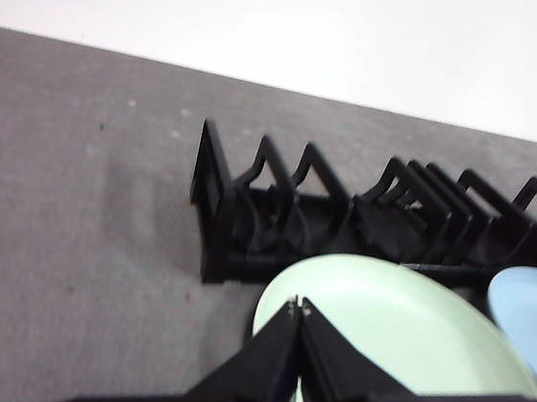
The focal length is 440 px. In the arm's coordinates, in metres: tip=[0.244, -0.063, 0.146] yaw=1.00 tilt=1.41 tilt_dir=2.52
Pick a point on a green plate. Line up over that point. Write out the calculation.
Green plate: at (407, 330)
Where the gripper would land: below the picture
Error right in the picture: about 0.127 m
Error up in the picture: about 0.155 m
Picture right, in the arm's axes = (cos(yaw), sin(yaw)) = (cos(1.00), sin(1.00)) = (0.540, 0.841)
Picture up, in the arm's axes = (-sin(yaw), cos(yaw)) = (-0.841, 0.540)
Move = error right * picture right + error up * picture up = 0.127 * (0.540, 0.841) + 0.155 * (-0.841, 0.540) = (-0.062, 0.191) m
Target = tip + move = (0.244, -0.063) + (-0.062, 0.191) = (0.182, 0.128) m
Distance to move = sqrt((-0.062)^2 + 0.191^2) = 0.201 m
Lined up before moving (within 0.02 m)? 0.201 >= 0.02, so no
